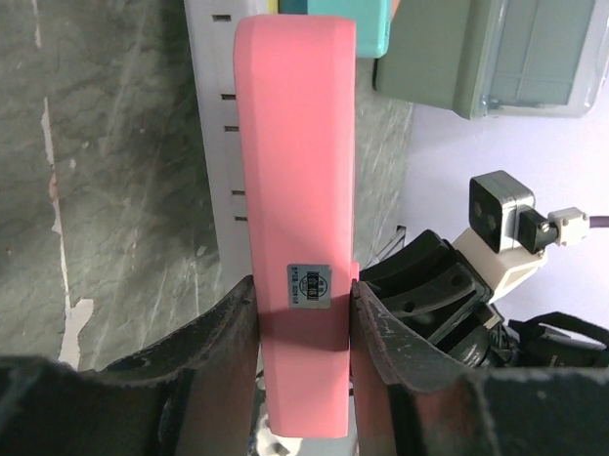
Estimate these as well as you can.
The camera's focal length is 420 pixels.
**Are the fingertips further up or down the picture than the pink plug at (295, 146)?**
Down.

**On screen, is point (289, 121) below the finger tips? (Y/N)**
N.

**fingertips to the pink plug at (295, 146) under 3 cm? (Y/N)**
N.

